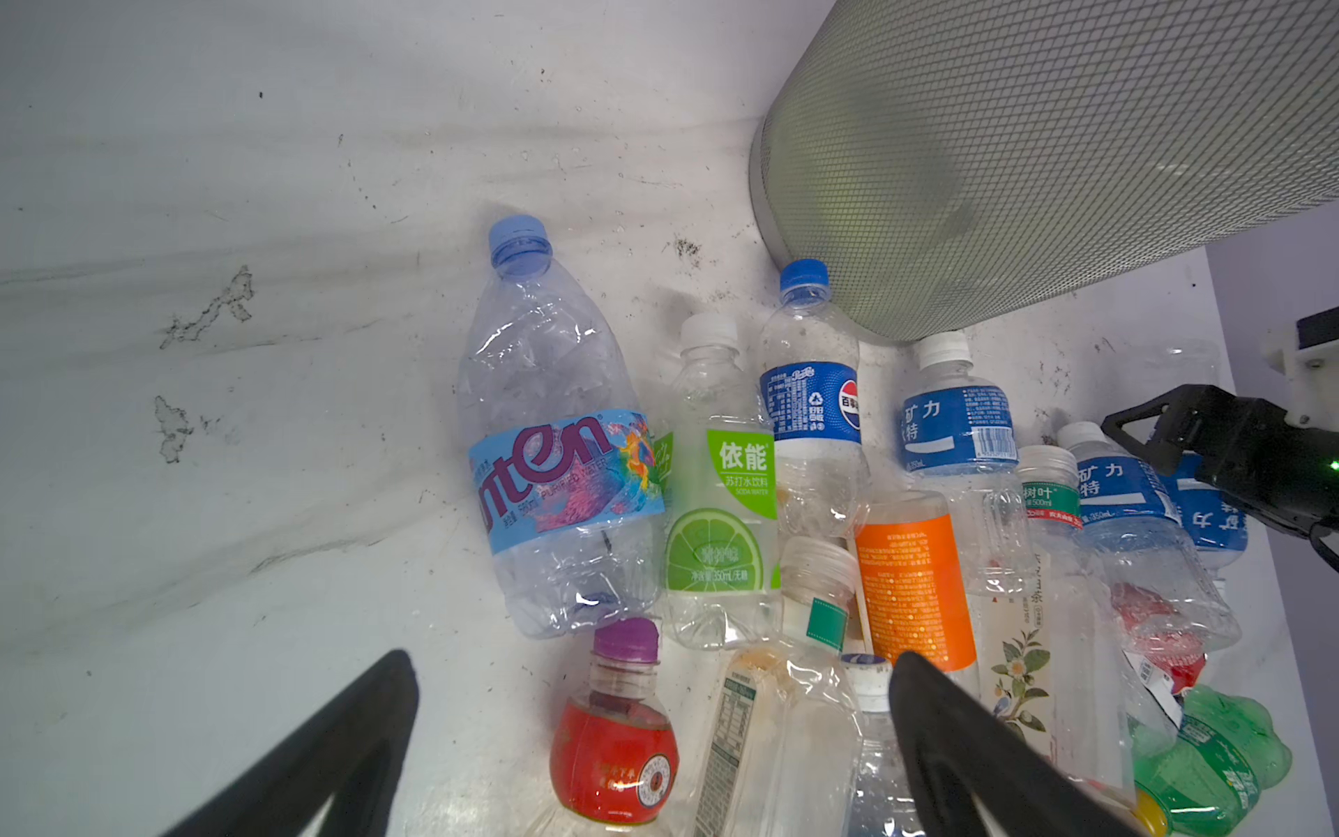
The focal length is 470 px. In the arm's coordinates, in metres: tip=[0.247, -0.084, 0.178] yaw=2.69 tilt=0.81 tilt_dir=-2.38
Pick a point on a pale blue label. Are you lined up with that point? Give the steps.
Pale blue label: pixel (1123, 489)
Going straight down, the gripper lands at: (563, 622)
Error right in the picture ≈ 0.402 m
Error up in the picture ≈ 0.063 m
Picture right, in the arm's axes = (cos(yaw), sin(yaw)) = (cos(2.69), sin(2.69)) = (-0.900, 0.436)
Picture up, in the arm's axes = (-sin(yaw), cos(yaw)) = (-0.436, -0.900)
Move = error right × picture right + error up × picture up = 0.402 × (-0.900, 0.436) + 0.063 × (-0.436, -0.900) = (-0.389, 0.119) m
Goal = tip + move = (0.247, -0.084) + (-0.389, 0.119) = (-0.142, 0.035) m
Distance to move = √((-0.389)² + 0.119²) = 0.407 m
Lined up (within 0.02 m)? 0.407 ≥ 0.02, so no
